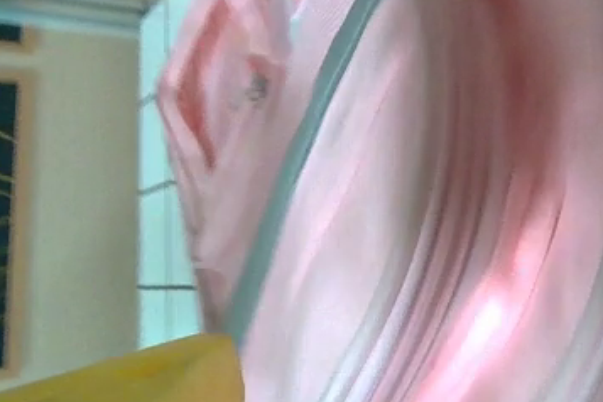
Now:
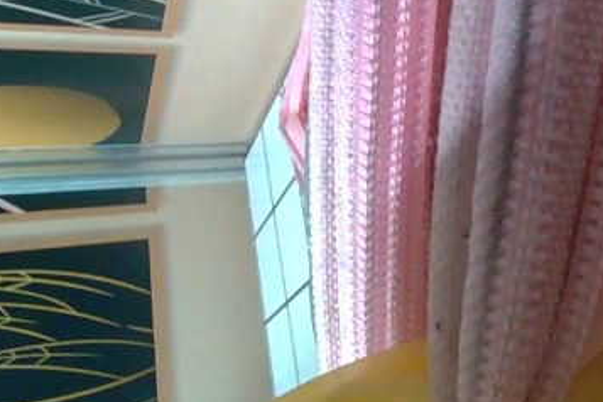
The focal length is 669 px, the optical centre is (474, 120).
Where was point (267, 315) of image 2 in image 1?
[143, 186]
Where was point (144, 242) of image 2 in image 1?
[12, 85]
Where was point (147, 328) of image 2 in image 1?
[6, 176]
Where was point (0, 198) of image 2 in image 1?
out of view
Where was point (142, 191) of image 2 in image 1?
[17, 30]
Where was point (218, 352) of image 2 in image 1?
[83, 212]
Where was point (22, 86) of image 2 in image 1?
out of view
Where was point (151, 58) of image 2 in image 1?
out of view
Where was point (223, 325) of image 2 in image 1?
[92, 186]
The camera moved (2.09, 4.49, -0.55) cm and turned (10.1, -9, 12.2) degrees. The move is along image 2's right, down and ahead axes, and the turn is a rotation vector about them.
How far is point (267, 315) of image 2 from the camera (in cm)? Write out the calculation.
In image 1: (143, 186)
Lens distortion: small
With the camera's turn undone = (143, 186) rotated by (-10.1, 9, -12.2) degrees = (287, 357)
Parallax in y = 357 − 315 = 42 px
Pixels from centre = 357 − 120 = 237 px
Depth = (focal length × move down − pixels from centre × move ahead) ÷ parallax = (669 × 4.49 − 237 × (-0.55)) ÷ 42 = (3003.81 − (-130.35)) ÷ 42 = 3134.16 ÷ 42 = 74.6 cm
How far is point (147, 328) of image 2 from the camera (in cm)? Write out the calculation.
In image 1: (6, 176)
Lens distortion: small
With the camera's turn undone = (6, 176) rotated by (-10.1, 9, -12.2) degrees = (165, 370)
Parallax in y = 370 − 328 = 42 px
Pixels from centre = 370 − 120 = 250 px
Depth = (focal length × move down − pixels from centre × move ahead) ÷ parallax = (669 × 4.49 − 250 × (-0.55)) ÷ 42 = (3003.81 − (-137.5)) ÷ 42 = 3141.31 ÷ 42 = 74.8 cm
